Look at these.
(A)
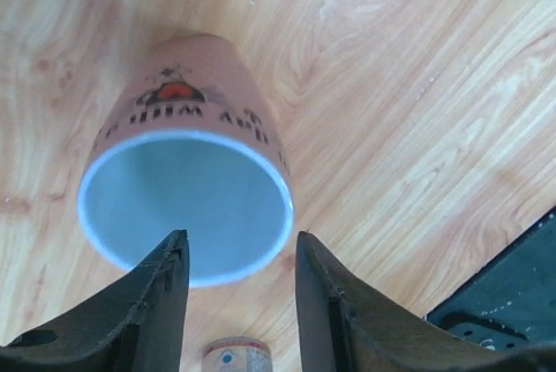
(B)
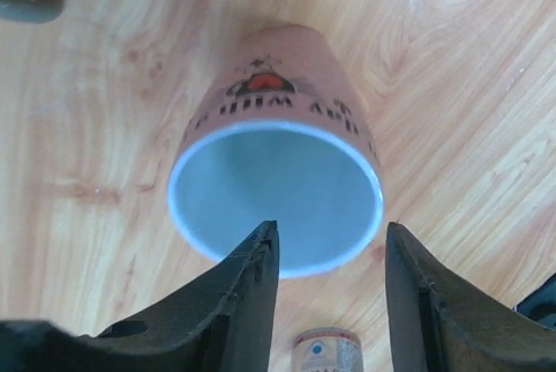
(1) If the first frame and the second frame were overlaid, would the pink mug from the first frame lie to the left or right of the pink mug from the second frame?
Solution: left
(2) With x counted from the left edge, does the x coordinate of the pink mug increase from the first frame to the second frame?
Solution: yes
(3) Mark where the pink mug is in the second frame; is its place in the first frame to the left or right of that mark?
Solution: left
